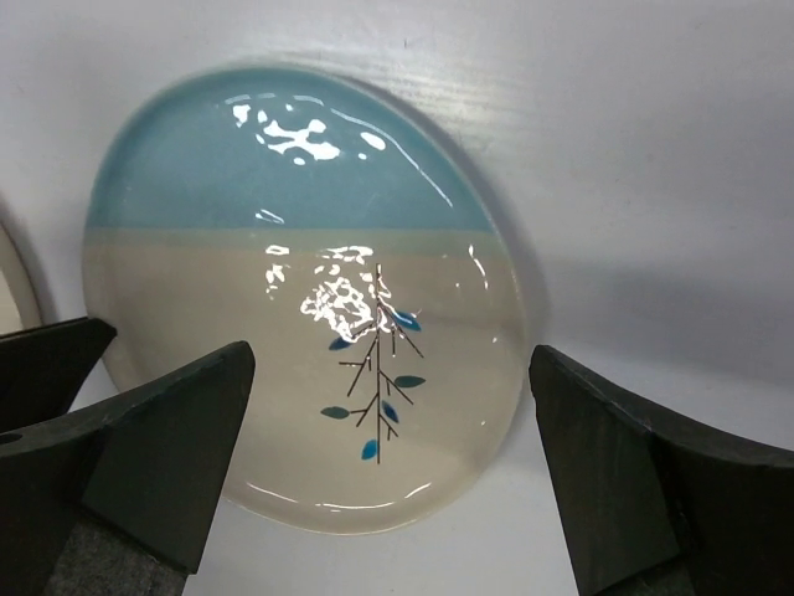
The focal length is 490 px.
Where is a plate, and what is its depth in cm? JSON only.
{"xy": [274, 210], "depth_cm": 19.6}
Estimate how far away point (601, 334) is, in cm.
17.4
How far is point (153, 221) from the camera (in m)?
0.216
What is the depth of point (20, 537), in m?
0.062
